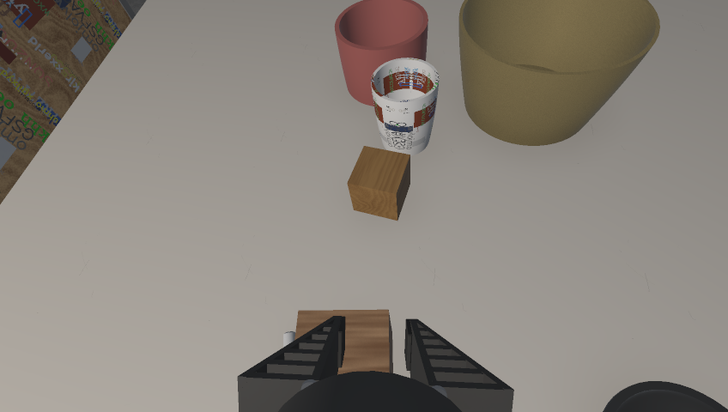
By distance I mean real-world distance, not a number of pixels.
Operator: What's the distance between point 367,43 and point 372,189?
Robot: about 23.5 cm
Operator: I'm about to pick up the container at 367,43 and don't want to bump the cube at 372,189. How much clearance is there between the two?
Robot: about 9.8 cm
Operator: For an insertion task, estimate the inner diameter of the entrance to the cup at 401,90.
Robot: about 5.6 cm
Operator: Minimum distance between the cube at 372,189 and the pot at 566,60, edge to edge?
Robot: about 9.3 cm
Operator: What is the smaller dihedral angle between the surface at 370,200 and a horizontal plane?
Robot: about 90 deg
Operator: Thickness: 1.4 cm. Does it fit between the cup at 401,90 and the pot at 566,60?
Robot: yes
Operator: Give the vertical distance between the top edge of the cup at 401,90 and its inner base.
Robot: about 7.0 cm
